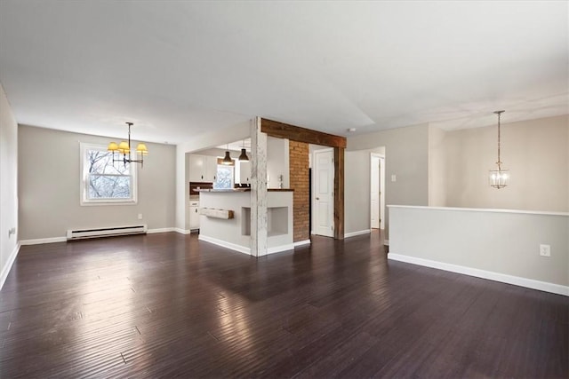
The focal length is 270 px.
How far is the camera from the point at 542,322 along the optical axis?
7.82ft

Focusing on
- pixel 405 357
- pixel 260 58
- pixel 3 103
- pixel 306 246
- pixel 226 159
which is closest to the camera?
pixel 405 357

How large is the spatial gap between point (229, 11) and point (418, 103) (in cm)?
309

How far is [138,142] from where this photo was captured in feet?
23.2

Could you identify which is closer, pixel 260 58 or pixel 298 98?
pixel 260 58

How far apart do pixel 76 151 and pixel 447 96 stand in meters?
7.43

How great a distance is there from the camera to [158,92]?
351 centimetres

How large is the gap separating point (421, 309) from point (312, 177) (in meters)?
4.82

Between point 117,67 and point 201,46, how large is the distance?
108cm

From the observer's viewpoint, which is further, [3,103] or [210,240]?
[210,240]

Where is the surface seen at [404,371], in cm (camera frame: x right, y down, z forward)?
(78, 119, 175)

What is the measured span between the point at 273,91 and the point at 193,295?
8.70ft

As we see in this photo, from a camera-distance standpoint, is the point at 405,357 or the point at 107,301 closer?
the point at 405,357

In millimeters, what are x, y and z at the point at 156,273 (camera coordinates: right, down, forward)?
(-1805, 1187, 3766)

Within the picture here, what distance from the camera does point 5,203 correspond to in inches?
144

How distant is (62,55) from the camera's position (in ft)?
8.35

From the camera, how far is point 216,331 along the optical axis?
88.0 inches

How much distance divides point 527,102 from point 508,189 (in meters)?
1.98

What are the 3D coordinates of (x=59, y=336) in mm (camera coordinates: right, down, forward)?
(-1805, 1182, 2146)

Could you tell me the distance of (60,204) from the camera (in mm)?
5938

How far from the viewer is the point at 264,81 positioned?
3135 millimetres

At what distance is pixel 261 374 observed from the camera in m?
1.72

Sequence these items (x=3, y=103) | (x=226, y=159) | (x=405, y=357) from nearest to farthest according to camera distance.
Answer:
(x=405, y=357) → (x=3, y=103) → (x=226, y=159)
